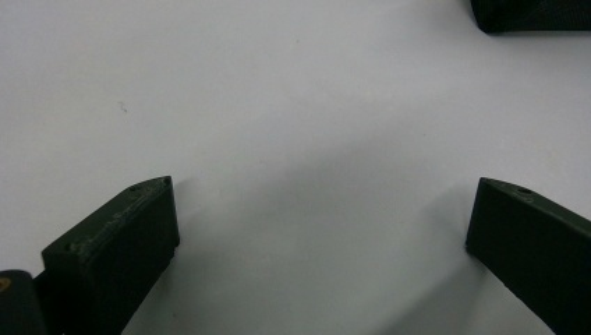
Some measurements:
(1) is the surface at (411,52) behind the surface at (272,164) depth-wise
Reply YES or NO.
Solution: YES.
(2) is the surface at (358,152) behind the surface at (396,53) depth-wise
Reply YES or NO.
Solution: NO.
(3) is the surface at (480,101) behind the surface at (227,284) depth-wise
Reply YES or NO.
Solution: YES.
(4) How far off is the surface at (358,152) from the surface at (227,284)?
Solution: 6.5 centimeters.
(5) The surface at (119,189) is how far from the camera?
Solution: 10.8 centimeters.
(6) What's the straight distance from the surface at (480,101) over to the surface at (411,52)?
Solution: 3.6 centimeters.
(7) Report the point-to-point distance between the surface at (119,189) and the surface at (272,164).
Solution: 5.6 centimeters.
